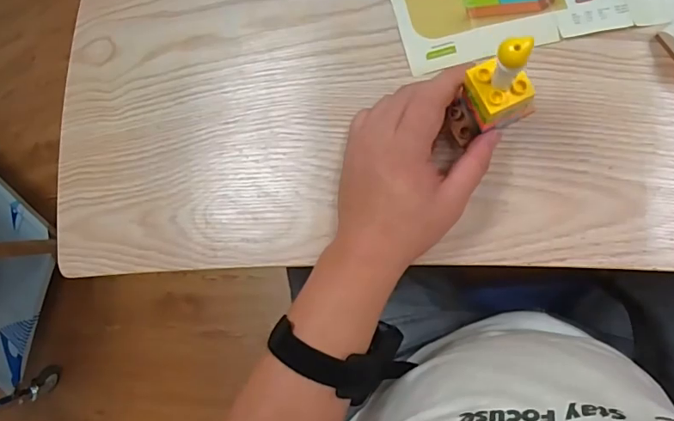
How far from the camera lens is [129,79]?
48.2 centimetres

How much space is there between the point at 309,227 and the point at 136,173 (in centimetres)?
18.1

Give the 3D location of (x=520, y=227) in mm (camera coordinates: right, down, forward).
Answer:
(134, 10, 375)

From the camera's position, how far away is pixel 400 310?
0.557m

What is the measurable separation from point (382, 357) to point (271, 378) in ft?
0.305

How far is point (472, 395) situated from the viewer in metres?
0.306

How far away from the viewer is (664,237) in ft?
1.136

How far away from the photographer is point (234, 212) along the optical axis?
44.3 centimetres

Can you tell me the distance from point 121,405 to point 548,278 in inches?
48.13

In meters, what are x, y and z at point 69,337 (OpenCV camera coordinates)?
(-0.783, 0.299, 1.359)

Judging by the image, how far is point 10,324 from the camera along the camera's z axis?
4.088ft

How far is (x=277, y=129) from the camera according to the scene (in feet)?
1.434

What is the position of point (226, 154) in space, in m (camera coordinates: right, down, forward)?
(-0.096, -0.050, 0.449)

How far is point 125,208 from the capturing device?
1.561 ft

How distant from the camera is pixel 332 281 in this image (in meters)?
0.359
